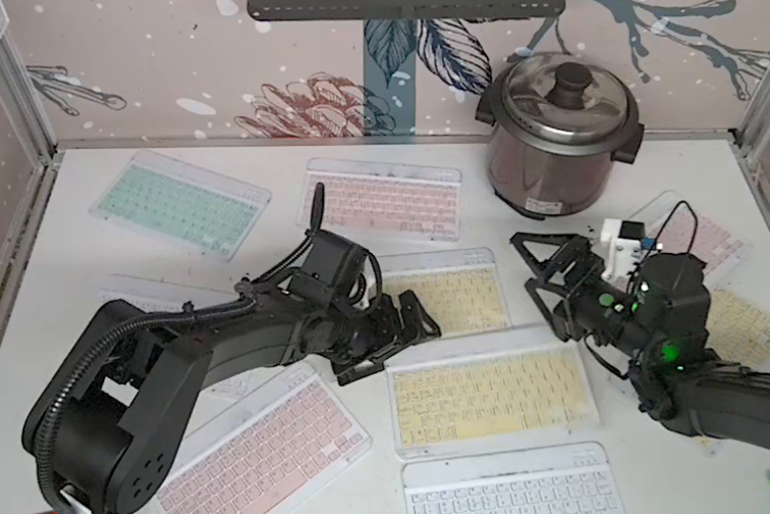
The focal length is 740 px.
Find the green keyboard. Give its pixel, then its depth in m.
(213, 213), 1.137 m
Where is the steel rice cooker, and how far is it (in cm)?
(563, 124), 99.9 cm
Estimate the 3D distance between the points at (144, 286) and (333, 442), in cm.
36.2
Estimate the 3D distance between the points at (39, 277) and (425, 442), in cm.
60.7
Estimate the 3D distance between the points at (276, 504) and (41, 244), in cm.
54.7
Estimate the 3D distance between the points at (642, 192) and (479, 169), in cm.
25.2
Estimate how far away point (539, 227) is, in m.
1.11
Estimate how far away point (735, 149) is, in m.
1.25
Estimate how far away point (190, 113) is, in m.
1.24
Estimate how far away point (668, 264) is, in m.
0.73
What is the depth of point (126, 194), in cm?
116.9
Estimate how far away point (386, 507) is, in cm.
86.0
